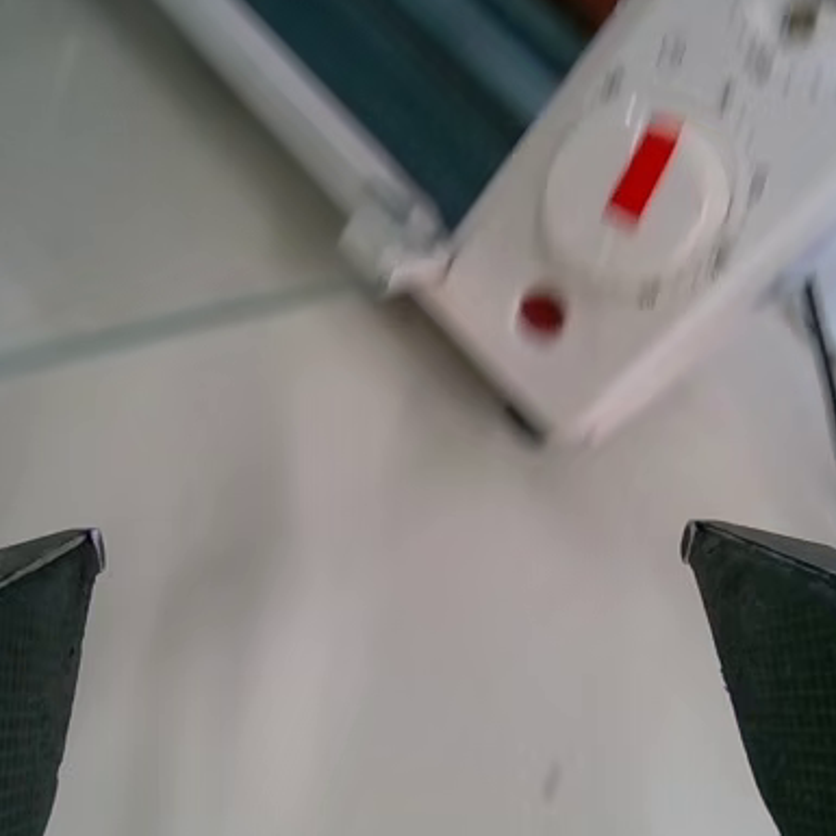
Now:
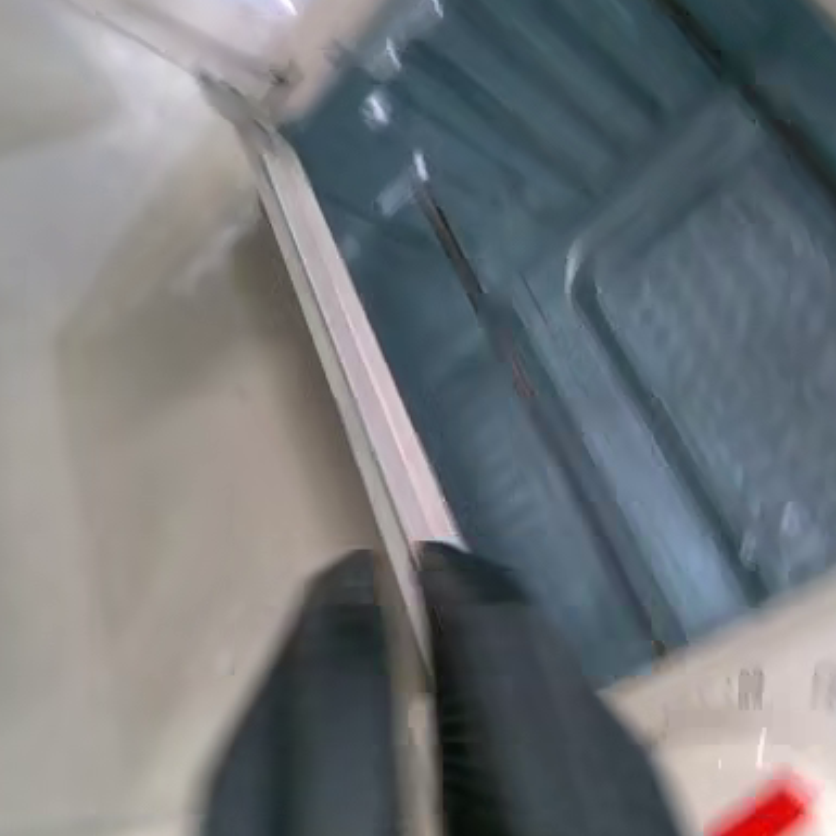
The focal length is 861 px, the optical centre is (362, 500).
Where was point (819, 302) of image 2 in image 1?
out of view
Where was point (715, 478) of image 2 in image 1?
hidden
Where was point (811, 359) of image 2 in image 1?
out of view
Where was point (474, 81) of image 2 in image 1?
out of view
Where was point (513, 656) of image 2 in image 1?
on the gripper
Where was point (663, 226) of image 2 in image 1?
out of view
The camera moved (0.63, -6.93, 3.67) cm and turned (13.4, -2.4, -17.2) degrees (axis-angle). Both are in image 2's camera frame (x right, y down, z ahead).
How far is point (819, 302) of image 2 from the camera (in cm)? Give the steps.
In image 1: out of view, so can't triangulate
Estimated depth ≈ 37.1 cm
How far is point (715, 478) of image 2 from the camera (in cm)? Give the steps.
In image 1: hidden, so can't triangulate
Estimated depth ≈ 39.5 cm
